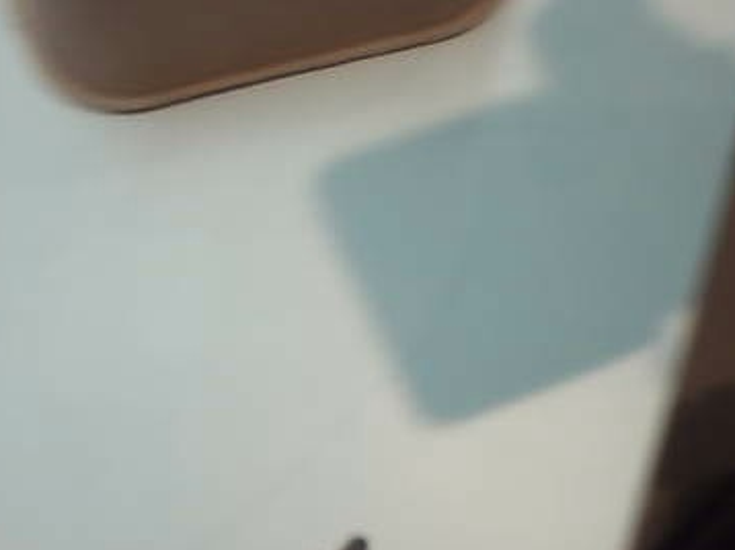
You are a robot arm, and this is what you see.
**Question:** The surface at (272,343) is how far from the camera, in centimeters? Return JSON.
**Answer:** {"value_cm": 32.4}

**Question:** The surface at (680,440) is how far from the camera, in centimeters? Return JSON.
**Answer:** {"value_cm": 105.5}

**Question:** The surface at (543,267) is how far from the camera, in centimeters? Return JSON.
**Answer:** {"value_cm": 32.9}

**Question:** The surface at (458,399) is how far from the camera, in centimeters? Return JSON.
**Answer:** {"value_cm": 31.4}

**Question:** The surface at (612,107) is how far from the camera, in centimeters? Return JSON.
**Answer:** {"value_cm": 34.9}

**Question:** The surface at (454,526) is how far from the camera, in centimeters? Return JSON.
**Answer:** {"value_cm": 29.9}

